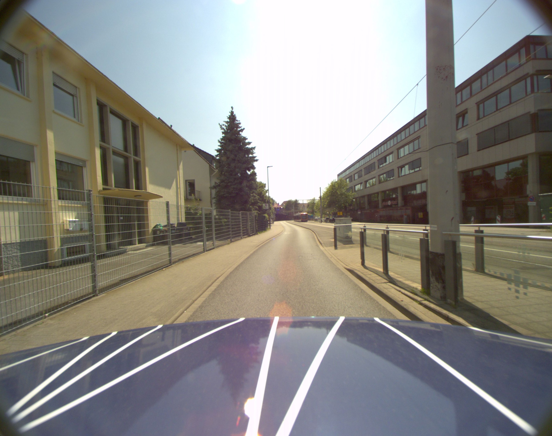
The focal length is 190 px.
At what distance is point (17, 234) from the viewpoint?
549cm

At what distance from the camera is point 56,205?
6.55 meters

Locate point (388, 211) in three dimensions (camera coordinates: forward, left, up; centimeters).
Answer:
(3997, -2294, 181)

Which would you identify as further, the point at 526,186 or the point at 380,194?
the point at 380,194

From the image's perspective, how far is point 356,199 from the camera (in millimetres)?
60238

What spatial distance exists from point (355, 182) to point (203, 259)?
58.8 meters

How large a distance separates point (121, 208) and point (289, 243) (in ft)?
31.3

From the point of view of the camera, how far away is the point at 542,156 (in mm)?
18068

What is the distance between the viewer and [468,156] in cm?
2350

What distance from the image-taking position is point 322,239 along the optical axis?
47.6 ft

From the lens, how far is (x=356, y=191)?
59197 millimetres

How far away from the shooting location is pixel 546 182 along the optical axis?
61.1 ft

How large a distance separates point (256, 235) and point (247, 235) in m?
0.81

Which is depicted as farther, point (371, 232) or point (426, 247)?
point (371, 232)

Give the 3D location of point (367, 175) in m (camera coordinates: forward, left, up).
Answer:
(50.56, -23.59, 11.69)

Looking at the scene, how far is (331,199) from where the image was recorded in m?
53.6

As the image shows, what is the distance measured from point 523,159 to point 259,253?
27.7 meters

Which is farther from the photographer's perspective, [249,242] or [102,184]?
[249,242]

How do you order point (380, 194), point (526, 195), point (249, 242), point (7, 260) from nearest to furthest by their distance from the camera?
point (7, 260) → point (249, 242) → point (526, 195) → point (380, 194)

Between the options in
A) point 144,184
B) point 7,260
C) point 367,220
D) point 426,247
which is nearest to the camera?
point 426,247

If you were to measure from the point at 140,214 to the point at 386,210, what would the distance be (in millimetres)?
42847

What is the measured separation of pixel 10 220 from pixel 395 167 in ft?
152

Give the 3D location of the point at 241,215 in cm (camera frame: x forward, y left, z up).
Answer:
(1476, 269, 37)
